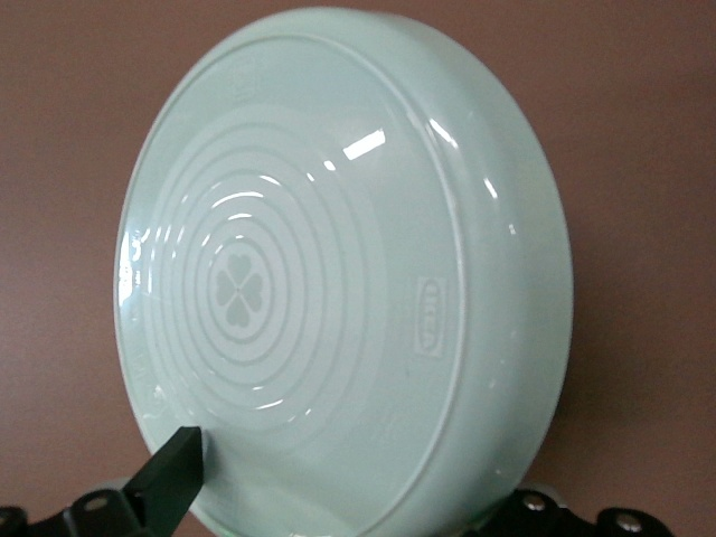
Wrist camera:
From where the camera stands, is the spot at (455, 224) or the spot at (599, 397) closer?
spot at (455, 224)

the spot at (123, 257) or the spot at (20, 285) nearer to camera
spot at (123, 257)

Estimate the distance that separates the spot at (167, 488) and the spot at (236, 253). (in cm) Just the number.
7.1

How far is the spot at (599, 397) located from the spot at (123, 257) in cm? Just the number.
20.7

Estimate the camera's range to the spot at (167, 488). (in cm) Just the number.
12.3

